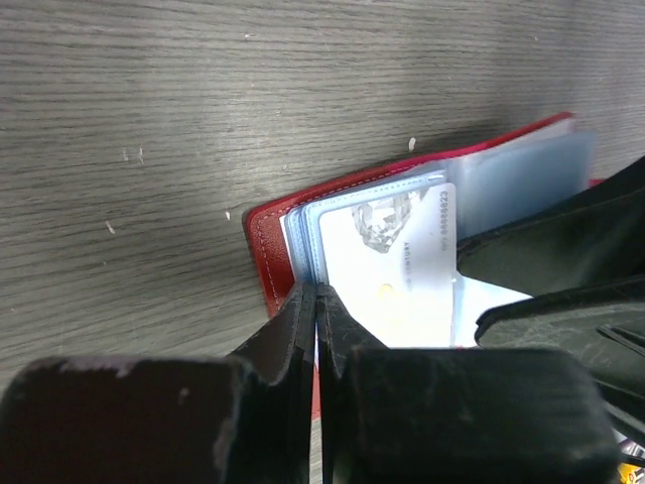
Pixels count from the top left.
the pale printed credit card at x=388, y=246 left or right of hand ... right
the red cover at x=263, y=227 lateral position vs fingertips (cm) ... left 1.7
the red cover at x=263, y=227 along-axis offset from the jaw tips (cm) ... 1.0
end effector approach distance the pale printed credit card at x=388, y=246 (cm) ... 1.5
